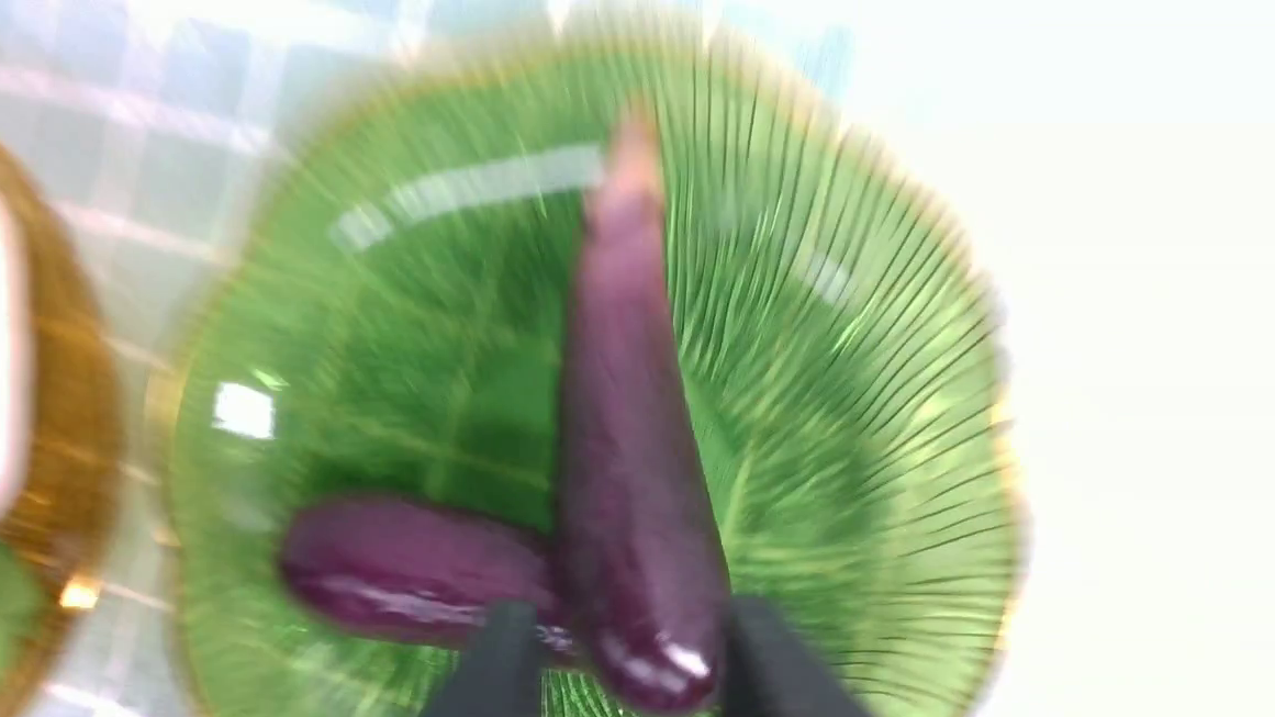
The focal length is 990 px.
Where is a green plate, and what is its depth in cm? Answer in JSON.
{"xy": [365, 377], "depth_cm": 29.8}
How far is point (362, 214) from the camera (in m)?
0.278
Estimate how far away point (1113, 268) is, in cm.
24.8
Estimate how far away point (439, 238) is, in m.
0.287
